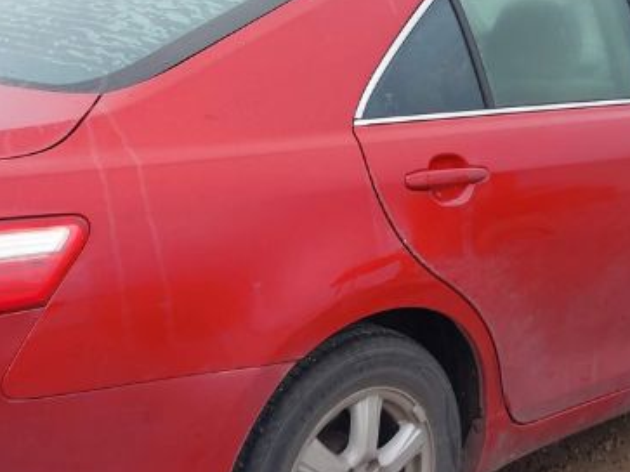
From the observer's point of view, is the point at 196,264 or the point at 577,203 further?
the point at 577,203

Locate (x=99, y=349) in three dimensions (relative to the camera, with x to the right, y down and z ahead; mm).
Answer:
(-366, 193, 1907)

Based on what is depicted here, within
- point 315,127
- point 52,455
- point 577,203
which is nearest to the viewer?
point 52,455

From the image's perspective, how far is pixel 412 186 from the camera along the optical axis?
93.0 inches

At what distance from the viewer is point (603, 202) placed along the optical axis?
2.78 metres

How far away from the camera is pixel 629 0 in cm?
309

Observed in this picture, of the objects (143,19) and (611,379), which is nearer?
(143,19)

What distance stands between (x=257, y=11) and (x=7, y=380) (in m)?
0.94

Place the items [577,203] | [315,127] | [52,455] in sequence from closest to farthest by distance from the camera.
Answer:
1. [52,455]
2. [315,127]
3. [577,203]

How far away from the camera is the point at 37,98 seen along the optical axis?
2095 mm

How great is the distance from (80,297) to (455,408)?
41.2 inches

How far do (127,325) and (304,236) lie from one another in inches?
16.2

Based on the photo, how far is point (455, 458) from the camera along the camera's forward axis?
2621 mm

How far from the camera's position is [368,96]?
2376 mm

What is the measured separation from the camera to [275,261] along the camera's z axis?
83.4 inches

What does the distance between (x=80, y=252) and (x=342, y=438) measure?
81 cm

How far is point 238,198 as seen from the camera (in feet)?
6.83

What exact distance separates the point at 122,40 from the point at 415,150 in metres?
0.65

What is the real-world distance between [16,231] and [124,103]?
1.14 feet

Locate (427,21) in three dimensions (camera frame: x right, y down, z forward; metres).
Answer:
(0.25, -0.48, 2.56)

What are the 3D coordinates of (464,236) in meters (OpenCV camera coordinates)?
(0.32, 0.00, 2.46)

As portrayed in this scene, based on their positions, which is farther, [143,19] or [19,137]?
[143,19]

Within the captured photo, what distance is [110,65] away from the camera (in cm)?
219
